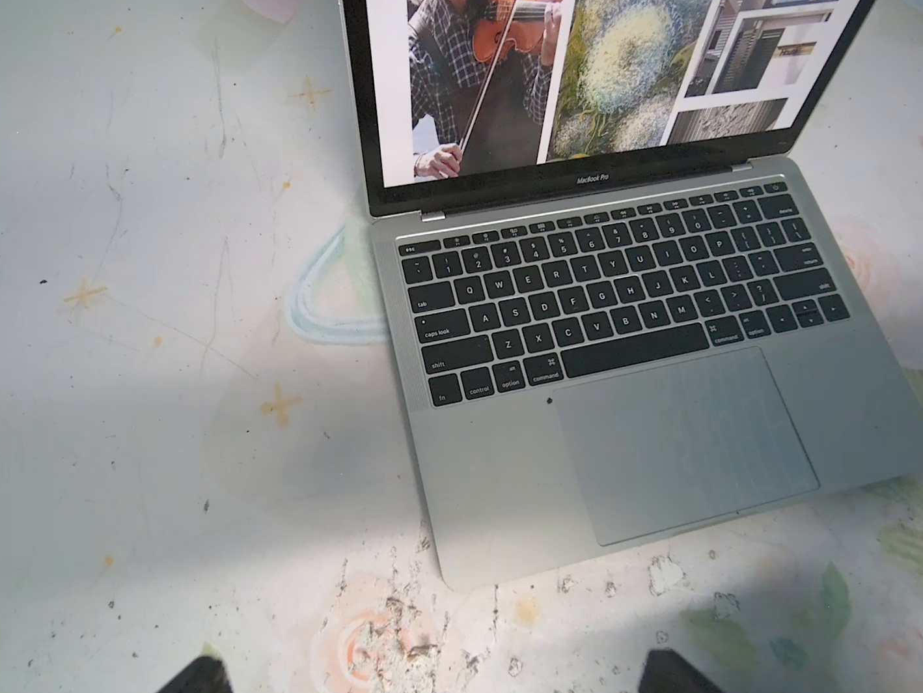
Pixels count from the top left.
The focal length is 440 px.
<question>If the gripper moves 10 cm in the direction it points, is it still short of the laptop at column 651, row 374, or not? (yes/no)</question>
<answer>Yes</answer>
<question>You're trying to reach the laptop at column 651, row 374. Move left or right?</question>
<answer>Right</answer>
